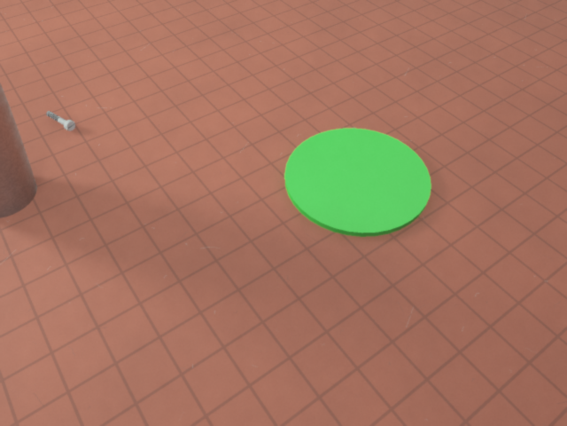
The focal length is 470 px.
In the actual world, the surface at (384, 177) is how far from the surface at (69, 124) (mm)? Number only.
223
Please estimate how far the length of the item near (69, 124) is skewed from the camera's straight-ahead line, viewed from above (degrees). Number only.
56
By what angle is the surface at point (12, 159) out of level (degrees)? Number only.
82
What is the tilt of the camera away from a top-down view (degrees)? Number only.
40
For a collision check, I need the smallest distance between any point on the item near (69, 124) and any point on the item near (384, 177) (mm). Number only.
157
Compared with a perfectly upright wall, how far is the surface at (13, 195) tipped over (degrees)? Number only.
9
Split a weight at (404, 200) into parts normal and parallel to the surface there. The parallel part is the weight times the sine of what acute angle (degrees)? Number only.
0
